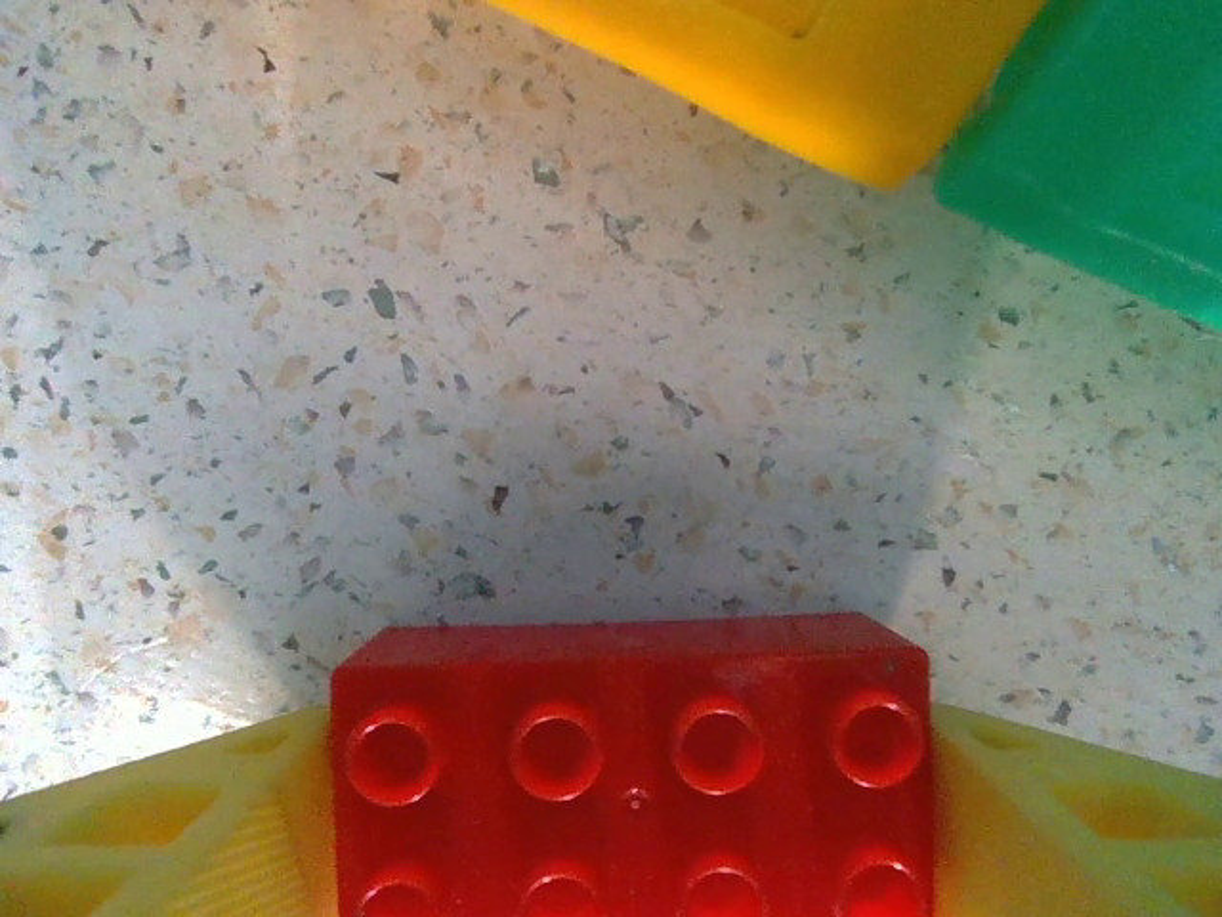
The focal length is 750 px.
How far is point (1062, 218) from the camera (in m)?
0.066
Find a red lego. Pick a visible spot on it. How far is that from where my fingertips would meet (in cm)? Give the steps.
Where the fingertips would meet: pixel (624, 744), depth ≈ 9.3 cm
Red lego: pixel (694, 768), depth ≈ 7.6 cm
Ahead = object depth - fingertip depth = 7.6 - 9.3 = -1.7 cm
Right of the fingertips ≈ 0.7 cm
Down from the fingertips ≈ -0.4 cm
Total distance = √(ahead² + right² + down²) = √((-1.7)² + 0.7² + (-0.4)²) = 1.9 cm
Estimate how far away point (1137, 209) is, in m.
0.063
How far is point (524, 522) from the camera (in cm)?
9.7
